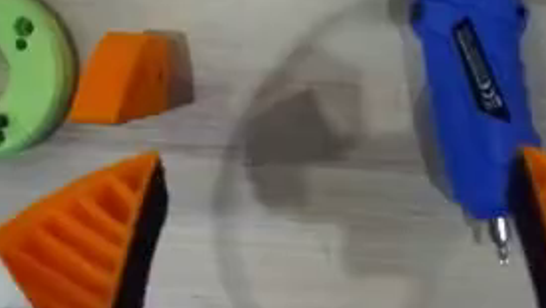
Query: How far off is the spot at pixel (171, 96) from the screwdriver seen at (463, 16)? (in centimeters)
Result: 15.6 cm
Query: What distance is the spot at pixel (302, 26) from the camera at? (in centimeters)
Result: 37.5 cm
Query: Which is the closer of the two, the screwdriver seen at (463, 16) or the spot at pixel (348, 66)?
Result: The screwdriver seen at (463, 16)
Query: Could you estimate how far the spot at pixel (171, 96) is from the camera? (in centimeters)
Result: 38.6 cm
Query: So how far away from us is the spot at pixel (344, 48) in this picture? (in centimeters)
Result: 37.4 cm
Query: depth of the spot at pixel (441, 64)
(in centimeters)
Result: 33.3 cm
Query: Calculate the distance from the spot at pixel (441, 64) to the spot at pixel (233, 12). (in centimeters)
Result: 11.3 cm
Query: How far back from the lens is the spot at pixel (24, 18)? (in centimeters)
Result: 37.0 cm
